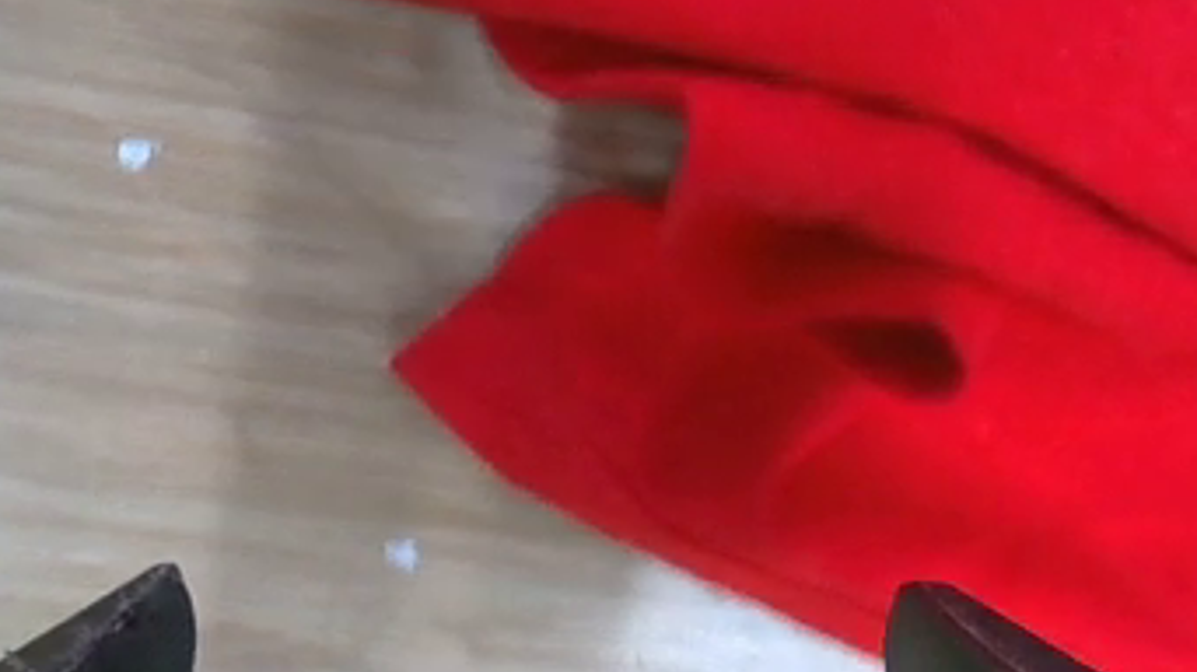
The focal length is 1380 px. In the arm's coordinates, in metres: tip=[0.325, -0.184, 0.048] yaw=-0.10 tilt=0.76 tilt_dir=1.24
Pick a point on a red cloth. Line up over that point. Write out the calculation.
Red cloth: pixel (1156, 5)
Going straight down, the gripper lands at: (497, 550)
Gap right in the picture ≈ 0.087 m
Gap up in the picture ≈ 0.071 m
Picture right, in the arm's axes = (cos(yaw), sin(yaw)) = (cos(-0.10), sin(-0.10)) = (0.995, -0.100)
Picture up, in the arm's axes = (-sin(yaw), cos(yaw)) = (0.100, 0.995)
Move = gap right * picture right + gap up * picture up = 0.087 * (0.995, -0.100) + 0.071 * (0.100, 0.995) = (0.094, 0.062) m
New position = tip + move = (0.325, -0.184) + (0.094, 0.062) = (0.419, -0.122) m
Distance to move = sqrt(0.094^2 + 0.062^2) = 0.113 m
Lined up already (within 0.02 m)? 0.113 >= 0.02, so no
